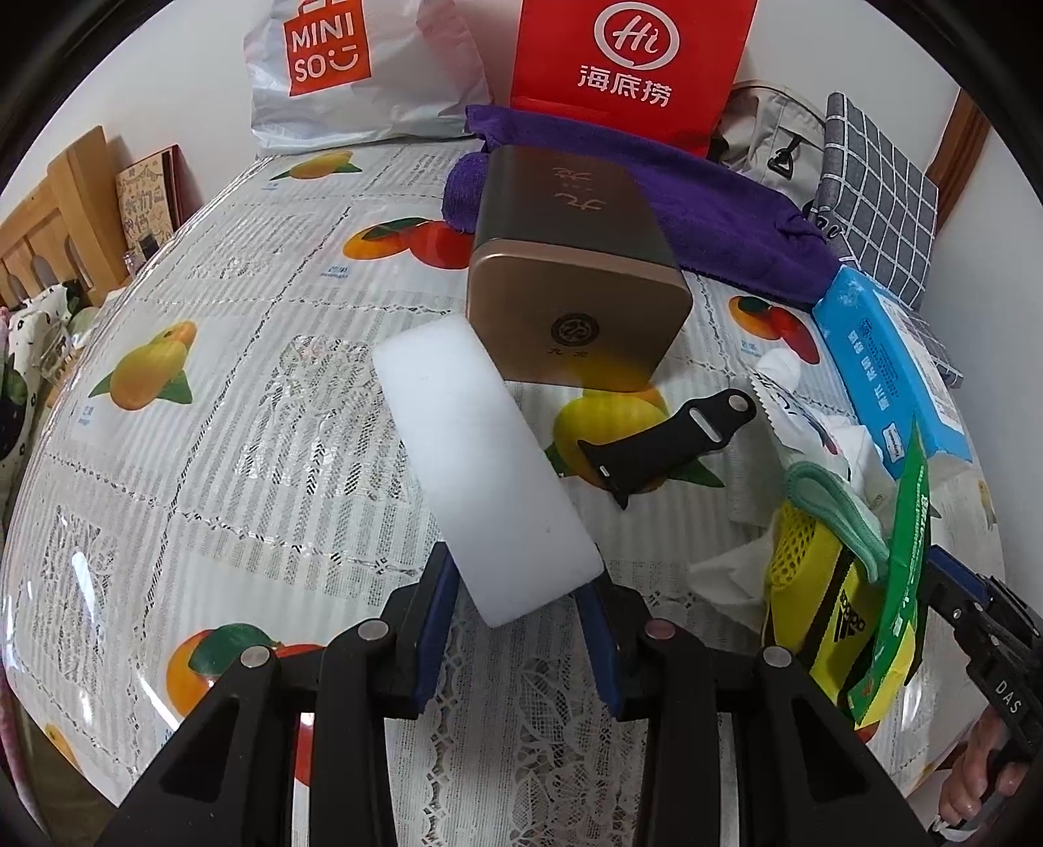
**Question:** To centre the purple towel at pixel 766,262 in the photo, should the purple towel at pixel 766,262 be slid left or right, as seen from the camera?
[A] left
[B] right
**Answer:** [A]

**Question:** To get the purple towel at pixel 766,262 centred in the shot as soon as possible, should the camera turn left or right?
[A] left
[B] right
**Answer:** [B]

